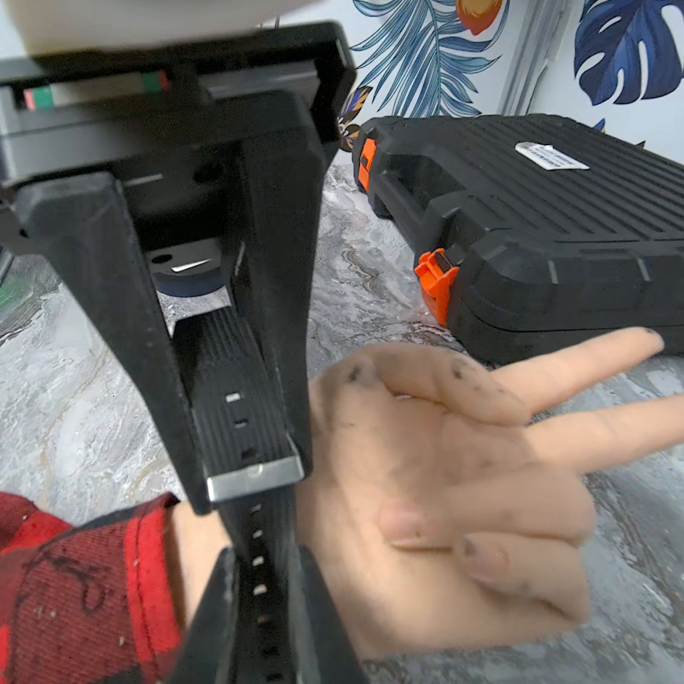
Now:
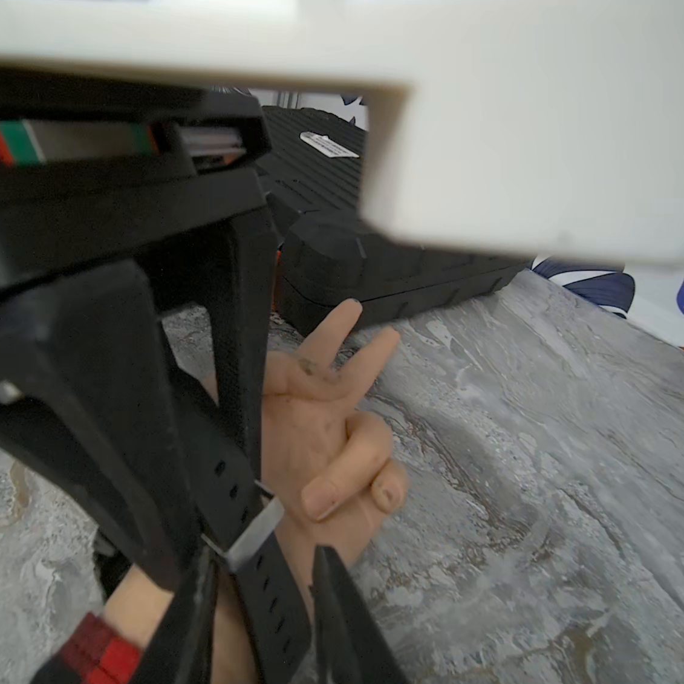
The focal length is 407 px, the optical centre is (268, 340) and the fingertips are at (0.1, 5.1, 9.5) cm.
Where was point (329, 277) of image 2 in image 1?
[506, 299]
